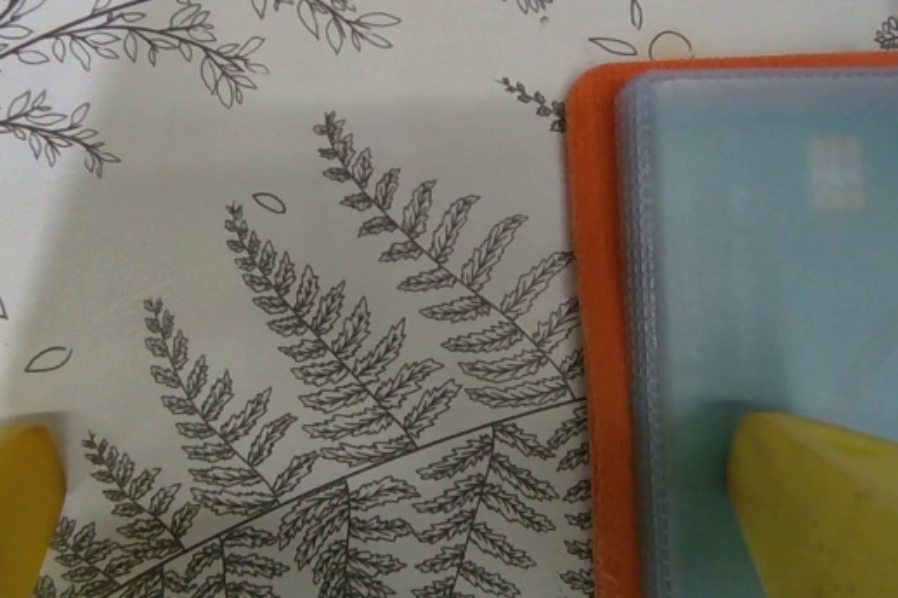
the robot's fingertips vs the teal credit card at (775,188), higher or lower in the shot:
lower
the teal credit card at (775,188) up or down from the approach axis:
up
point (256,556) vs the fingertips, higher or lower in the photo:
lower
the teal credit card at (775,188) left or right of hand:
right
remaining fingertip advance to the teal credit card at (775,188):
2 cm
